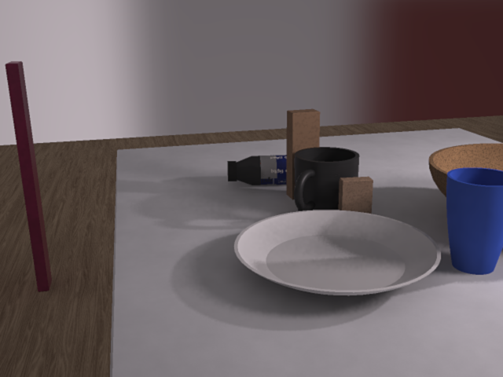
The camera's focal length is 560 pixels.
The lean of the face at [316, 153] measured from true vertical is 0 degrees.
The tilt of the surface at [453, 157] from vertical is 18 degrees.
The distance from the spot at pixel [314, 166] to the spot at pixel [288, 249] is 12.6 cm.
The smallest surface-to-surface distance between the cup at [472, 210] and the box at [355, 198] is 11.1 cm.
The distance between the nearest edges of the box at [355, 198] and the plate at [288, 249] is 1.0 cm.
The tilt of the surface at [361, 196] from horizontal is 90 degrees.
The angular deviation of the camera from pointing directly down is 72 degrees.
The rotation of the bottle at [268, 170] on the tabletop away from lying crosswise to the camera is 3 degrees.
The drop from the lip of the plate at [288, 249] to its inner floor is 1.8 cm.
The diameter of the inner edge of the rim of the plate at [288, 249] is 19.4 cm.
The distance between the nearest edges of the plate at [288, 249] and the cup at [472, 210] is 1.3 cm.
